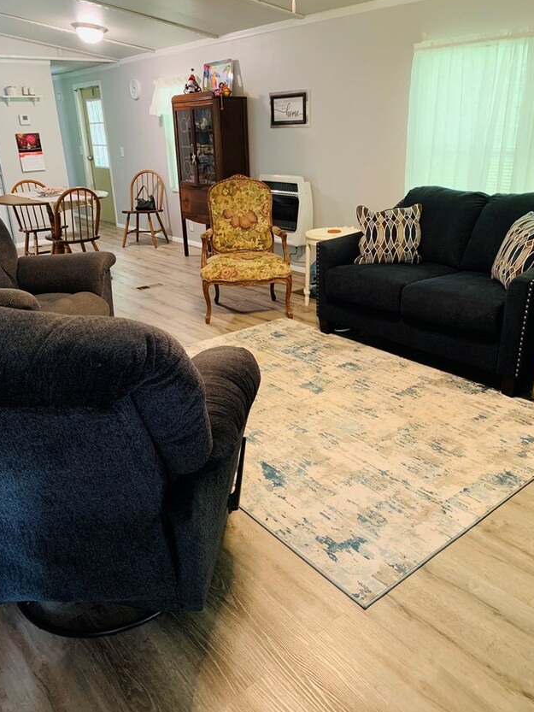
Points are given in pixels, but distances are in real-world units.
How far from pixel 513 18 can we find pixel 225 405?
3274 millimetres

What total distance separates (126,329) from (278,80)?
15.4ft

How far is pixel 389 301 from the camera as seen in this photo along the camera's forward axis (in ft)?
10.4

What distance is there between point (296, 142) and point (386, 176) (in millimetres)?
1107

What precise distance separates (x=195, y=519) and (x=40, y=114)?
7.23m

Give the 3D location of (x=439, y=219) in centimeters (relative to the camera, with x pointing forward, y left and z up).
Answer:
(349, -110, 87)

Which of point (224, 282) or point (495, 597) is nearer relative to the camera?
point (495, 597)

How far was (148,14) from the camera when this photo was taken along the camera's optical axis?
4.72m

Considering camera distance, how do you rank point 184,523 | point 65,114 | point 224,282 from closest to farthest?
point 184,523, point 224,282, point 65,114

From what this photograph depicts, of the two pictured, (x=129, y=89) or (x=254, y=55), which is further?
(x=129, y=89)

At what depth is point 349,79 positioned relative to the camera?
14.2 feet

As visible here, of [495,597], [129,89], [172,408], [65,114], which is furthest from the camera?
[65,114]

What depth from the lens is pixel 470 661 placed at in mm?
1404

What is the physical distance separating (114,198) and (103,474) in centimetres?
763

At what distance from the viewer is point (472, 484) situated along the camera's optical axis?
2.10 metres

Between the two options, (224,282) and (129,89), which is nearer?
(224,282)

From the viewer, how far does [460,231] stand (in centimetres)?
338

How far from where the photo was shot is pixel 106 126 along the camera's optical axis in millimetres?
7654

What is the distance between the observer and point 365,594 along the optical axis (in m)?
1.62

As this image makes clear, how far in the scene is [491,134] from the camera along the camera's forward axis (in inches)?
138

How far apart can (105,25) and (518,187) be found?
13.8 feet

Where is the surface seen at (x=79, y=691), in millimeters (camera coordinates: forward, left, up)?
(1355, 465, -828)

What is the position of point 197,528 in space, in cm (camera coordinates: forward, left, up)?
(125, 16, -39)
